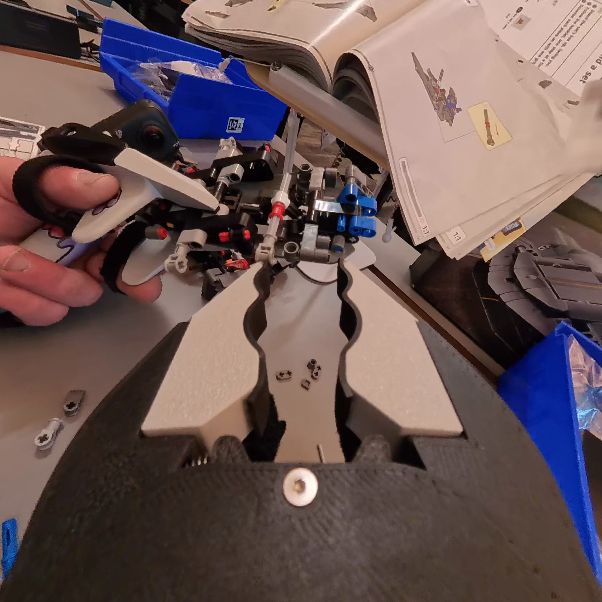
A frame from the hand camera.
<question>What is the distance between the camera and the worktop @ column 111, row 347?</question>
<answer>~22.3 cm</answer>
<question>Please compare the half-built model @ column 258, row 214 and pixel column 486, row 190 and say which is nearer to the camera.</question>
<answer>the half-built model @ column 258, row 214</answer>
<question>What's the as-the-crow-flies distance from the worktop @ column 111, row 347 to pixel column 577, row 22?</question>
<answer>~57.6 cm</answer>
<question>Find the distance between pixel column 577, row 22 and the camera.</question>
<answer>~30.2 cm</answer>
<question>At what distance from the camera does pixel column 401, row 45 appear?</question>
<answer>~25.6 cm</answer>
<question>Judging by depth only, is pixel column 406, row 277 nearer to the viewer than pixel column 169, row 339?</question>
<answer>no</answer>
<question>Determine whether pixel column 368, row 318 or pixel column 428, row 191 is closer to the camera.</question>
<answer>pixel column 368, row 318</answer>
